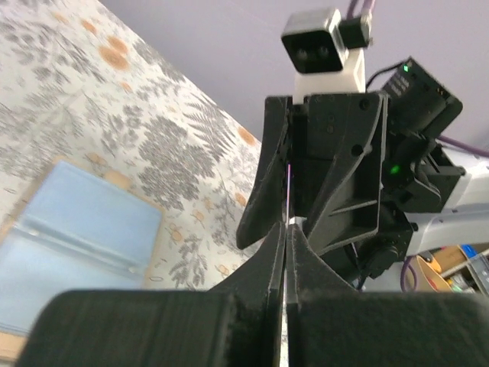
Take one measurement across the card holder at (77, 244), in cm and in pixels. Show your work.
True span ≈ 13.0 cm
Edges: (20, 336), (122, 190)
Span in pixels = √((122 − 20)² + (336 − 190)²) = 178 px
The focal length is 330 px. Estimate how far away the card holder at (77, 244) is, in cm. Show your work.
Distance from the camera = focal length × true span ÷ span in pixels = 330 × 13.0 ÷ 178 = 24.1 cm
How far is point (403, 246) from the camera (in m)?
0.409
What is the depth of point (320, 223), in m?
0.199
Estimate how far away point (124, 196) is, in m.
0.292
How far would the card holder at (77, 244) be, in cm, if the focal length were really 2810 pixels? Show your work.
Distance from the camera = focal length × true span ÷ span in pixels = 2810 × 13.0 ÷ 178 = 205.2 cm
